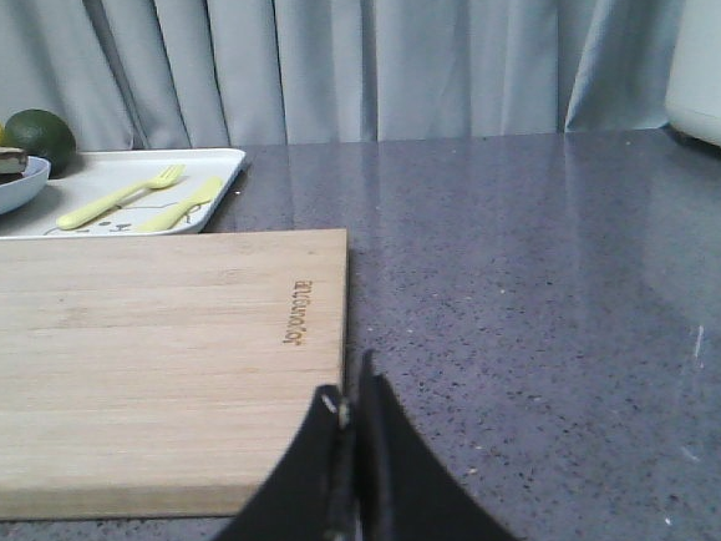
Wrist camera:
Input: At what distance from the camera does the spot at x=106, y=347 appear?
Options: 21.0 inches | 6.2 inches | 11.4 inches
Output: 11.4 inches
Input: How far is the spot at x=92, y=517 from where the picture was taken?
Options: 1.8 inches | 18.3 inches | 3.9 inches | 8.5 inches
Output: 8.5 inches
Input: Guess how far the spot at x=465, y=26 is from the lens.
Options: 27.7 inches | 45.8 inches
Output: 27.7 inches
